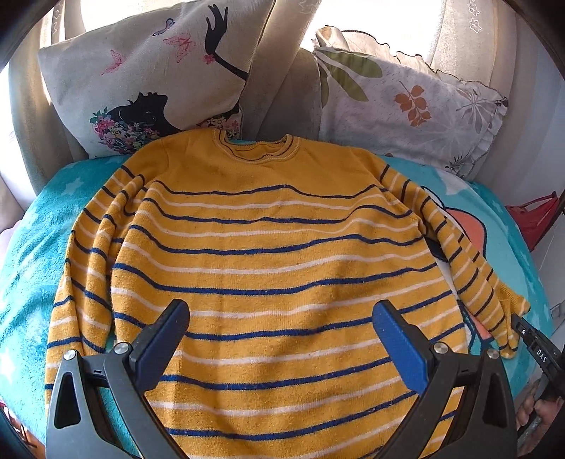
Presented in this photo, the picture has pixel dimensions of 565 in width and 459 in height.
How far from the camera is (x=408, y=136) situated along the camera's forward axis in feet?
1.060

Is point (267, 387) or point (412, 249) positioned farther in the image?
point (412, 249)

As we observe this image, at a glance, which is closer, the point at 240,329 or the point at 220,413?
the point at 220,413

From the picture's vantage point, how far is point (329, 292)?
6.65 inches

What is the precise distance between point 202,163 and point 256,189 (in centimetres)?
9.0

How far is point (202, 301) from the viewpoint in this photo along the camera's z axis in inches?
6.50

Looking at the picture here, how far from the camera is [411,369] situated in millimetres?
62

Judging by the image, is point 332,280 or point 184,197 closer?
point 332,280

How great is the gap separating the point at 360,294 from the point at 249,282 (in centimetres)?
10.0

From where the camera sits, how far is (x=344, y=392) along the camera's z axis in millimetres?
123

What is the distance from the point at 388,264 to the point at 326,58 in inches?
11.64

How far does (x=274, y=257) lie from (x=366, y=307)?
0.315 feet

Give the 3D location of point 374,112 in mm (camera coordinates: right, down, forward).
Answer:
(155, -207, 293)

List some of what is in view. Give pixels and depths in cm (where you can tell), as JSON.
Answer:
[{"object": "turquoise blanket", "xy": [32, 247]}, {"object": "yellow sweater", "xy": [268, 247], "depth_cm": 20.2}]

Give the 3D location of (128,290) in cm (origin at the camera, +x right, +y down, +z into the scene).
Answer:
(-12.0, 4.2, 13.6)

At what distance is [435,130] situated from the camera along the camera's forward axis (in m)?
0.298

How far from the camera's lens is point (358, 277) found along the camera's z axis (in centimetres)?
18.7

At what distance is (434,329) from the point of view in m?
0.160
